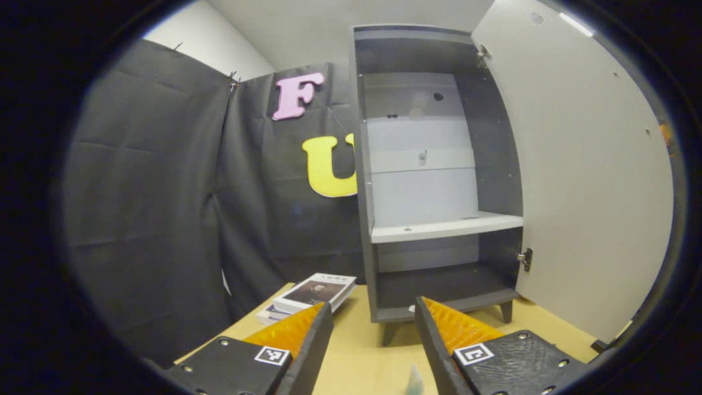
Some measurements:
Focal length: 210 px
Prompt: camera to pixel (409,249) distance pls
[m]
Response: 0.66 m

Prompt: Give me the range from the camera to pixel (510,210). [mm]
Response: 427 mm

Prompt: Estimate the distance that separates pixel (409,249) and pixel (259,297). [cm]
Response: 92 cm

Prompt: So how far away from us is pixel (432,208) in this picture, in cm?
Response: 68 cm

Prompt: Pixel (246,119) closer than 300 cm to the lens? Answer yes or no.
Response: yes

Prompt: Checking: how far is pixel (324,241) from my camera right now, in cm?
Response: 97 cm

